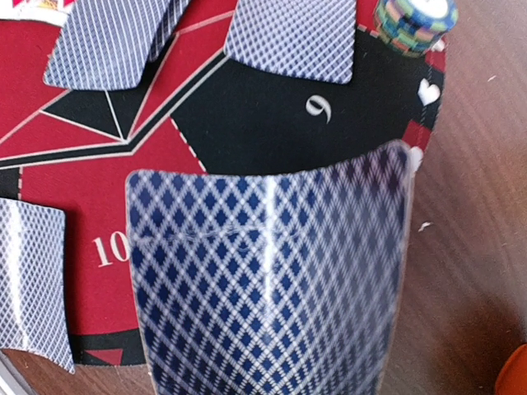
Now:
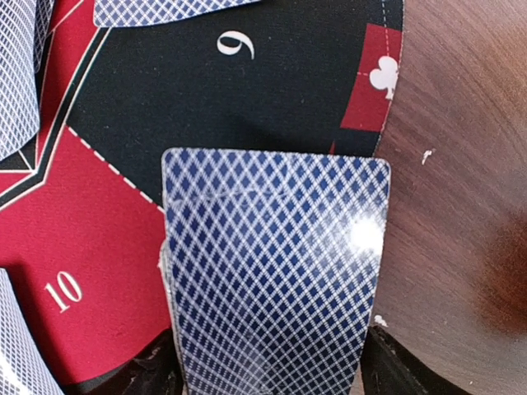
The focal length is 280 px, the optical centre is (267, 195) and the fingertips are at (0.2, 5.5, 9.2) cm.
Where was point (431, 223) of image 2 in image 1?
[414, 276]
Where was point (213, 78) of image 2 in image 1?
[297, 127]
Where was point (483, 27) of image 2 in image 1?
[493, 140]
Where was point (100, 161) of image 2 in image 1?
[192, 156]
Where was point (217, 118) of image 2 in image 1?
[292, 156]
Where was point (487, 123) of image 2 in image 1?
[475, 213]
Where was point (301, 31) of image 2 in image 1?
[364, 113]
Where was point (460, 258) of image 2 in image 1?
[431, 311]
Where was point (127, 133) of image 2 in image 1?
[221, 143]
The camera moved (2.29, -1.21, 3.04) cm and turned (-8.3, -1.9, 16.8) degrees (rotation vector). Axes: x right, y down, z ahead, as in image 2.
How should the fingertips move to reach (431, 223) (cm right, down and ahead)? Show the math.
Match in image 1: (414, 276)
Lens distortion: significant, but it mostly cancels in the depth
Without the rotation = (414, 276) rotated by (8.3, 1.9, -16.8) degrees = (434, 189)
Parallax in y = 189 − 223 = -34 px
Pixels from centre = 189 − 195 = -6 px
Depth = (focal length × move down − pixels from centre × move ahead) / parallax = (280 × (-1.21) − (-6) × 3.04) / (-34) = (-338.8 − (-18.24)) / (-34) = -320.56 / (-34) = 9.4 cm
Right of the camera ≈ 6.3 cm
Down from the camera ≈ 1.1 cm
Offset = (right, down, depth) − fingertips = (6.3, 1.1, 9.4) − (0.2, 5.5, 9.2) = (6.1, -4.4, 0.2) cm
Between the fingers? no
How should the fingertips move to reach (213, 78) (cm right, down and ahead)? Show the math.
Match in image 1: (297, 127)
Lens distortion: small
Without the rotation = (297, 127) rotated by (8.3, 1.9, -16.8) degrees = (280, 75)
Parallax in x = 280 − 213 = 67 px
Pixels from centre = 280 − 267 = 13 px
Depth = (focal length × move right − pixels from centre × move ahead) / parallax = (280 × 2.29 − 13 × 3.04) / 67 = (641.2 − 39.52) / 67 = 601.68 / 67 = 9.0 cm
Right of the camera ≈ -1.9 cm
Down from the camera ≈ -4.0 cm
Offset = (right, down, depth) − fingertips = (-1.9, -4.0, 9.0) − (0.2, 5.5, 9.2) = (-2.1, -9.5, -0.2) cm
Between the fingers? no
